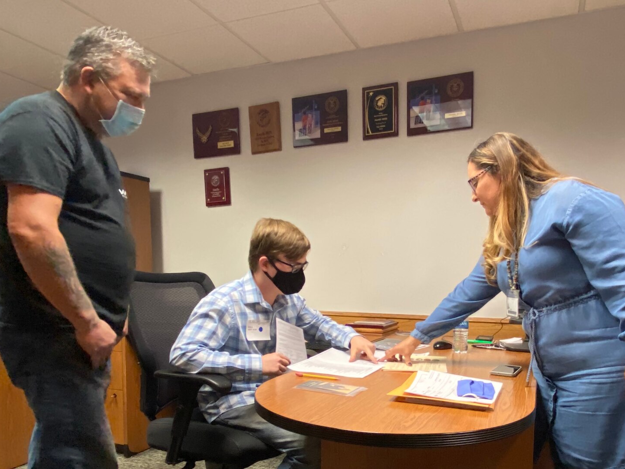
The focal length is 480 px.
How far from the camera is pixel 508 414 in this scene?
1061 mm

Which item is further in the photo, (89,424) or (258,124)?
(258,124)

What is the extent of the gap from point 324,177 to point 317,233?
0.36 m

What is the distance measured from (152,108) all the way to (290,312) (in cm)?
233

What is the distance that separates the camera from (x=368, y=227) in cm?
296

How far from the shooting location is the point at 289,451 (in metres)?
1.45

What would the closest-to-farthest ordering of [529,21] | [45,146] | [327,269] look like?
1. [45,146]
2. [529,21]
3. [327,269]

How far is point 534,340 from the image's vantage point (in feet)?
4.16

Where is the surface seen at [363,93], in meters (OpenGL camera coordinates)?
(0.31, 0.86, -2.95)

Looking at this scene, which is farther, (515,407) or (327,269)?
(327,269)

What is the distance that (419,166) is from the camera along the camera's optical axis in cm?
284

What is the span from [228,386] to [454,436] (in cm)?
74

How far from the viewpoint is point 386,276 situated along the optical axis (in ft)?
9.56

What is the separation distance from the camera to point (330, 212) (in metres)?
3.06

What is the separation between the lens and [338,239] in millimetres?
3039

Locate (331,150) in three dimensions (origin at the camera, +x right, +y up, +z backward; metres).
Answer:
(0.12, 0.53, -3.05)

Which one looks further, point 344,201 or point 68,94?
point 344,201

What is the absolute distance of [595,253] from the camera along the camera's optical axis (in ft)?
3.60

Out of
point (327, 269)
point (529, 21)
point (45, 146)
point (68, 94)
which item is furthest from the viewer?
point (327, 269)

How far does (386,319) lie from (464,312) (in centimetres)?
121

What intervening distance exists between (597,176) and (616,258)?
1695mm

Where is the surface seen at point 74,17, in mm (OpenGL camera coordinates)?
(-1244, 1136, -2546)

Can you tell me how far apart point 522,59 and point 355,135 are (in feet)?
3.32
